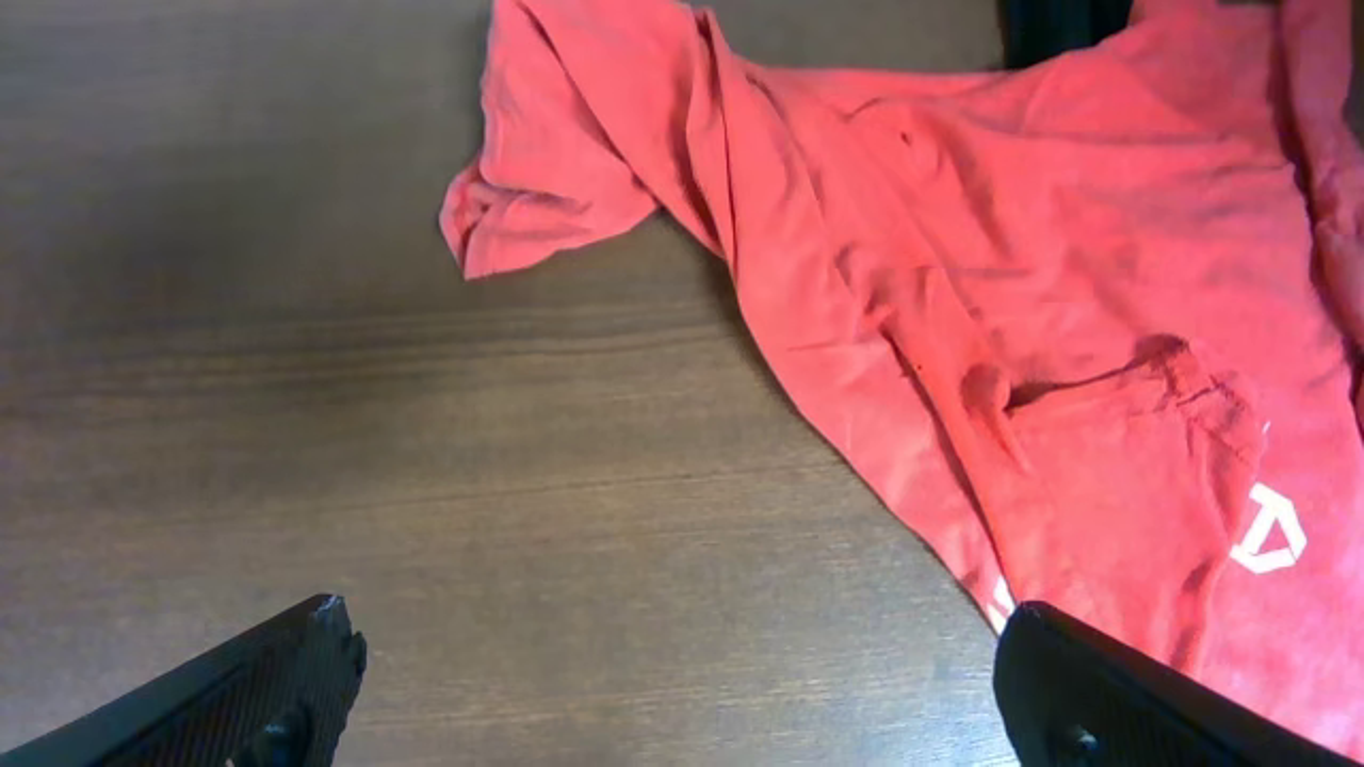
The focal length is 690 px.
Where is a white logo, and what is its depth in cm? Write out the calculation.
Location: (1273, 525)
Endpoints: (1259, 574), (1284, 499)
Apparent span = √((1284 - 1259)² + (574 - 499)²) = 79 px
Actual span ≈ 3.8 cm
Depth = focal length · actual span / apparent span = 690 · 3.8 / 79 = 33.2 cm
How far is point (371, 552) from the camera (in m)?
0.34
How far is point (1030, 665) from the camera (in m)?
0.09
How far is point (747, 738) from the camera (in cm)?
31.3
